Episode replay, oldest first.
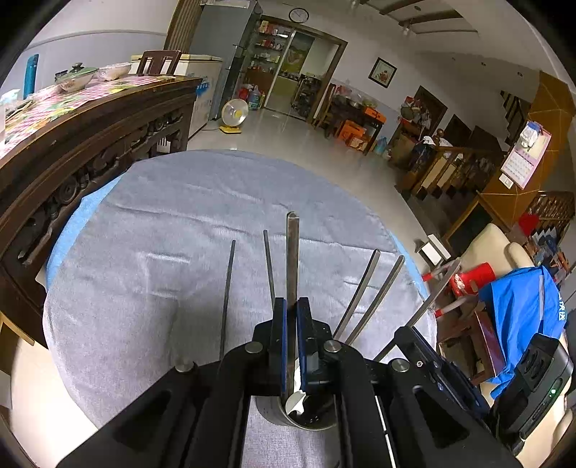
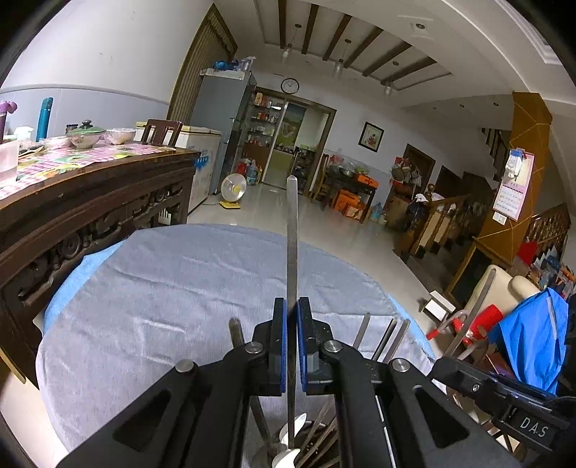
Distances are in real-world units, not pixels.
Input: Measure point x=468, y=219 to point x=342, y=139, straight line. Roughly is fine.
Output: 3.4 metres
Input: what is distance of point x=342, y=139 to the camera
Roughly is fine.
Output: 4.8 metres
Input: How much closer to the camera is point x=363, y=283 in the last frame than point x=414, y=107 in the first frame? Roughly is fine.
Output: 3.5 metres
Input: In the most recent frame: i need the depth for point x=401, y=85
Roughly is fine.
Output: 3.3 metres
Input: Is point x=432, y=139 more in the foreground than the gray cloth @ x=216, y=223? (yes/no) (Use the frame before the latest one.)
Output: no
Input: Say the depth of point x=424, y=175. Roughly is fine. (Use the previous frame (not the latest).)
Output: 3.2 metres
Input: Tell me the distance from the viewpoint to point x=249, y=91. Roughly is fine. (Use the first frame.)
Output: 3.5 metres
